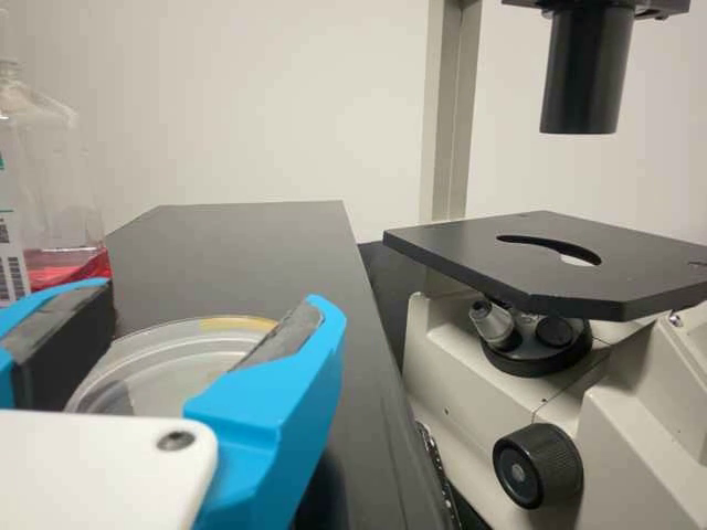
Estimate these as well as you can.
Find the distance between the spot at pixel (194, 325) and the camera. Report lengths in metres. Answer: 0.245 m
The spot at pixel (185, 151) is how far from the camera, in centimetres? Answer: 98.2 cm
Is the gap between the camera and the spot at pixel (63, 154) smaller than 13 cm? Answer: no
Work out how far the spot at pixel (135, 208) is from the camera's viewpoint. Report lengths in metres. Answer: 1.008 m
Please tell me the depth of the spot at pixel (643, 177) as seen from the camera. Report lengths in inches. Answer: 40.3 in
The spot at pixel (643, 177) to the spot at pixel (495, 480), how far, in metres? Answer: 0.914 m
